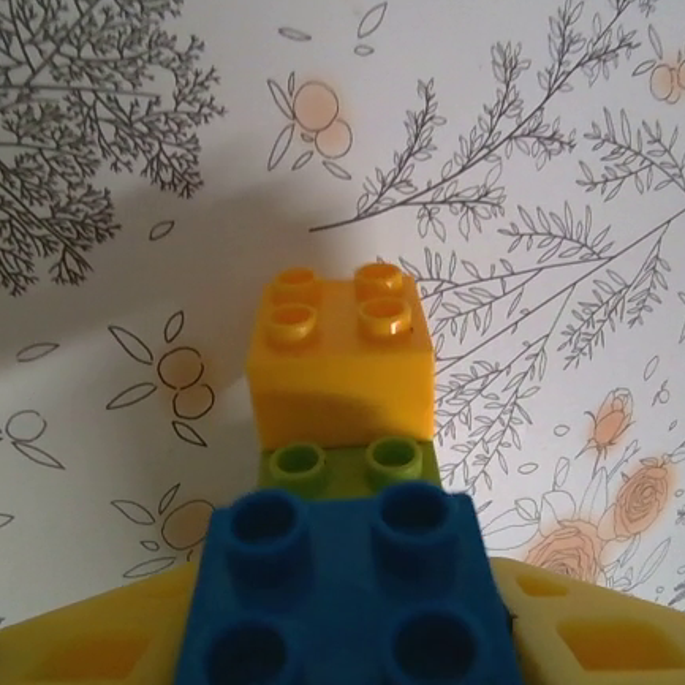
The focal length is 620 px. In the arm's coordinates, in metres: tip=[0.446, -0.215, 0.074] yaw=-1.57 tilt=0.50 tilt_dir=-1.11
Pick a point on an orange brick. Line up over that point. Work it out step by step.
Orange brick: at (340, 359)
Where the gripper would land: (247, 460)
Gap right in the image ≈ 0.002 m
Gap up in the image ≈ 0.033 m
Image right, in the arm's axes = (cos(yaw), sin(yaw)) = (cos(-1.57), sin(-1.57)) = (0.001, -1.000)
Image up, in the arm's axes = (-sin(yaw), cos(yaw)) = (1.000, 0.001)
Move = gap right · image right + gap up · image up = 0.002 · (0.001, -1.000) + 0.033 · (1.000, 0.001) = (0.033, -0.002) m
New position = tip + move = (0.446, -0.215) + (0.033, -0.002) = (0.479, -0.217) m
Length of the move = √(0.033² + (-0.002)²) = 0.033 m
Lined up before moving (within 0.02 m)? 0.033 ≥ 0.02, so no
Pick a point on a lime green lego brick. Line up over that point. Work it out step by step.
Lime green lego brick: at (323, 473)
Where the gripper would land: (247, 460)
Gap right in the image ≈ -0.003 m
Gap up in the image ≈ 0.017 m, after correcting for the viewing angle (in raw pixels, the point is below the landing spot)
Image right, in the arm's axes = (cos(yaw), sin(yaw)) = (cos(-1.57), sin(-1.57)) = (0.001, -1.000)
Image up, in the arm's axes = (-sin(yaw), cos(yaw)) = (1.000, 0.001)
Move = gap right · image right + gap up · image up = -0.003 · (0.001, -1.000) + 0.017 · (1.000, 0.001) = (0.017, 0.003) m
New position = tip + move = (0.446, -0.215) + (0.017, 0.003) = (0.463, -0.212) m
Length of the move = √(0.017² + 0.003²) = 0.017 m
Lined up before moving (within 0.02 m)? 0.017 < 0.02, so yes
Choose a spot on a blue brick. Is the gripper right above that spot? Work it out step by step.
Blue brick: at (347, 619)
Where the gripper would land: (247, 460)
Gap right in the image ≈ -0.013 m, after correcting for the viewing angle (in raw pixels, the point is right of the landing spot)
Gap up in the image ≈ 0.014 m, after correcting for the viewing angle (in raw pixels, the point is below the landing spot)
Image right, in the arm's axes = (cos(yaw), sin(yaw)) = (cos(-1.57), sin(-1.57)) = (0.001, -1.000)
Image up, in the arm's axes = (-sin(yaw), cos(yaw)) = (1.000, 0.001)
Move = gap right · image right + gap up · image up = -0.013 · (0.001, -1.000) + 0.014 · (1.000, 0.001) = (0.014, 0.013) m
New position = tip + move = (0.446, -0.215) + (0.014, 0.013) = (0.460, -0.202) m
Length of the move = √(0.014² + 0.013²) = 0.019 m
Lined up (within 0.02 m)? 0.019 < 0.02, so yes
